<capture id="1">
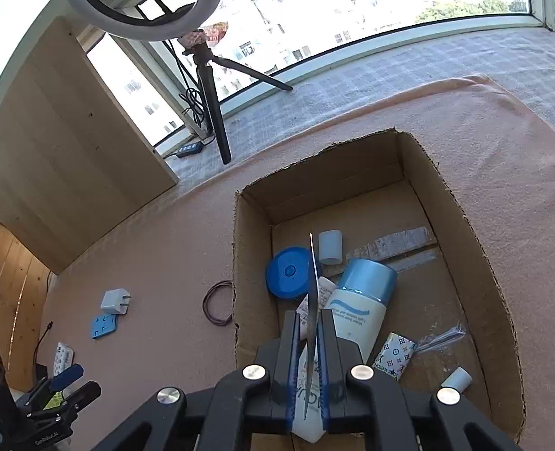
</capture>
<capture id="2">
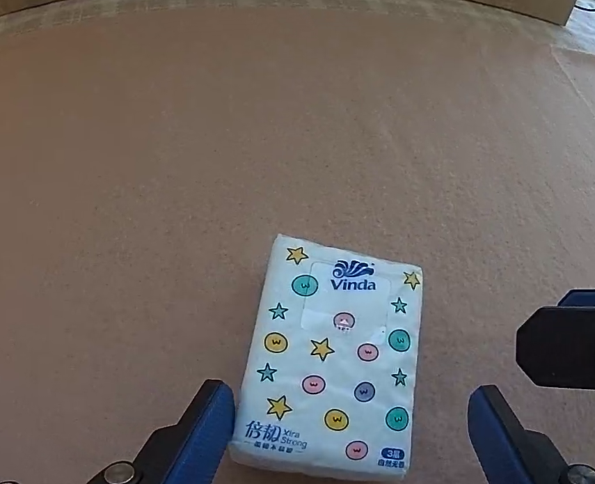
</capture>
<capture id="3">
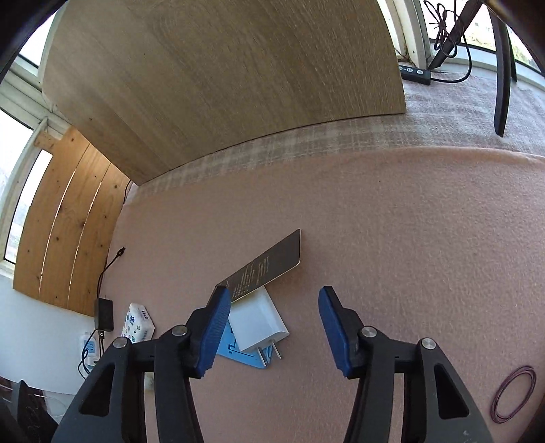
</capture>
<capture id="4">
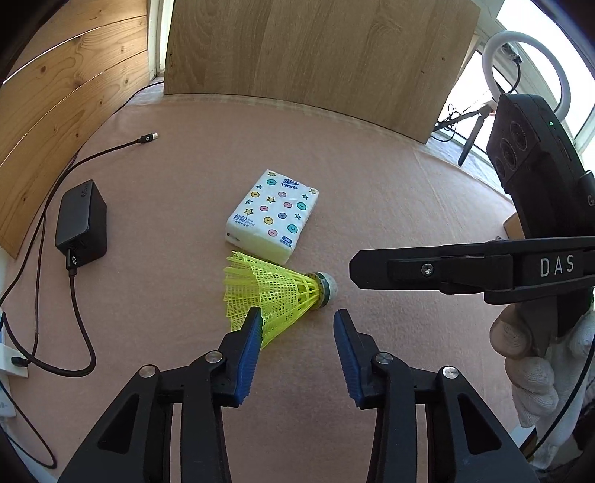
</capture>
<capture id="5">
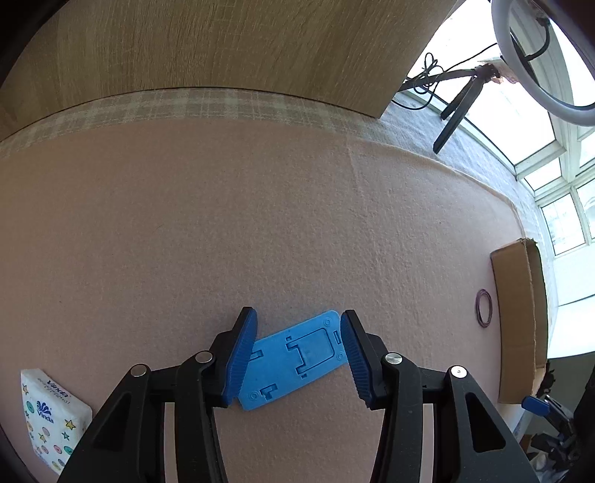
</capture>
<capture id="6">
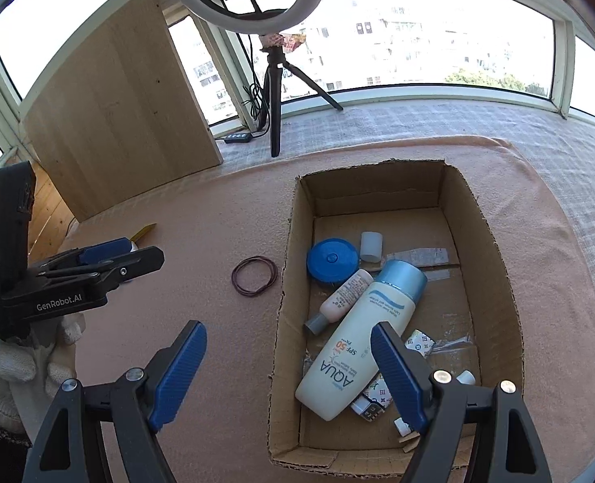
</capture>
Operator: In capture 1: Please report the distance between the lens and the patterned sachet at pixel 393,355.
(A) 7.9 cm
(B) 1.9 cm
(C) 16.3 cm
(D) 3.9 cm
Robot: (C) 16.3 cm
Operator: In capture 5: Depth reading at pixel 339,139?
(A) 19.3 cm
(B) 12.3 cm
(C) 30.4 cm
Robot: (A) 19.3 cm
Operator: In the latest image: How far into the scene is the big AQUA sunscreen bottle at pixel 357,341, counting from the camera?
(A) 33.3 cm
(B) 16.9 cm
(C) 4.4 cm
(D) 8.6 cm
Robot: (B) 16.9 cm
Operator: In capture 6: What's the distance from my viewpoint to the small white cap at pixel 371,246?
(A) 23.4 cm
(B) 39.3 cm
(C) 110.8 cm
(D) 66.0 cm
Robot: (A) 23.4 cm
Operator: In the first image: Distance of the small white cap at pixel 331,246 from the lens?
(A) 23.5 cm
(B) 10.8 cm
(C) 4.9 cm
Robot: (A) 23.5 cm
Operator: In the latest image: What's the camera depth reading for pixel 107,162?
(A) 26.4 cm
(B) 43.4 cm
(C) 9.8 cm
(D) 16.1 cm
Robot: (B) 43.4 cm
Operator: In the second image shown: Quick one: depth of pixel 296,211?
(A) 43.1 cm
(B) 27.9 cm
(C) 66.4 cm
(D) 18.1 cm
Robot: (D) 18.1 cm
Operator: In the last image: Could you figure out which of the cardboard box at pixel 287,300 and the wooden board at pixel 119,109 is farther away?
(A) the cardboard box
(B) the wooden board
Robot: (B) the wooden board
